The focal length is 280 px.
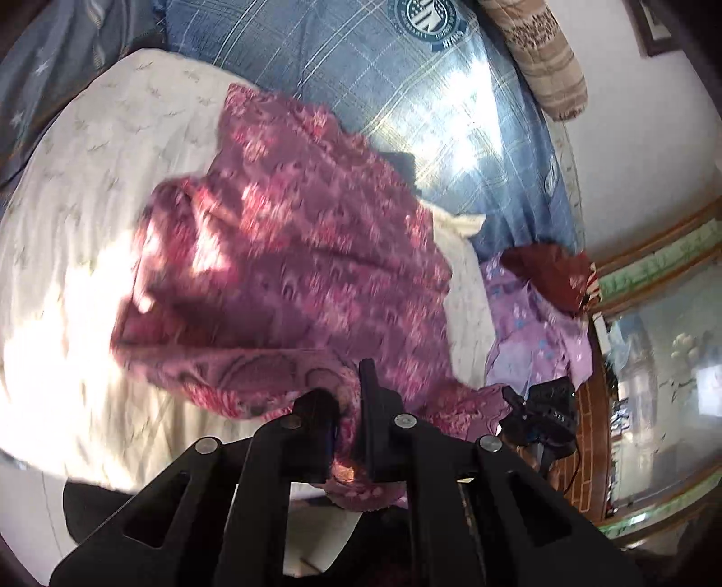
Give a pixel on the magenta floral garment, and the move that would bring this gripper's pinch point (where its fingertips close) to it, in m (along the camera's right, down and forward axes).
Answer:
(289,253), offset (-0.057, -0.077, 0.137)

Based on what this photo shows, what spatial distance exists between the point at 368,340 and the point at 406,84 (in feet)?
1.46

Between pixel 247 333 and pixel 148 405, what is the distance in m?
0.10

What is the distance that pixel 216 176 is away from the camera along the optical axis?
0.22 metres

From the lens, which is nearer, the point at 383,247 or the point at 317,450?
the point at 317,450

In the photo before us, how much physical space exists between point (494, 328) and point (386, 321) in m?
0.41

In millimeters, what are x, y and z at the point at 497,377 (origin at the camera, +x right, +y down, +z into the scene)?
(338, 184, 544)

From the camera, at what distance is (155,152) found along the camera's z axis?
191 mm

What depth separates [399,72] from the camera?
14.37 inches

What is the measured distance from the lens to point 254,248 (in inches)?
9.23

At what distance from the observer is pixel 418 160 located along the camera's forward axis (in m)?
0.51

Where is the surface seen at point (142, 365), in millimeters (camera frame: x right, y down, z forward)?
(-122, 41, 128)

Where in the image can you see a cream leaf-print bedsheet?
(81, 253)

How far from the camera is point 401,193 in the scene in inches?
18.87

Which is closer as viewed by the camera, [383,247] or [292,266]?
[292,266]

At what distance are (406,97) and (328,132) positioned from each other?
181 mm

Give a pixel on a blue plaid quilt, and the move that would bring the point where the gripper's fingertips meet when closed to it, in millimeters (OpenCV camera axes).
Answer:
(406, 104), offset (109, -389, 286)

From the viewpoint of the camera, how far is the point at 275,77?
1.068ft

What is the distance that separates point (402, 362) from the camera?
13.89 inches

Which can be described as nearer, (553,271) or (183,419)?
(183,419)
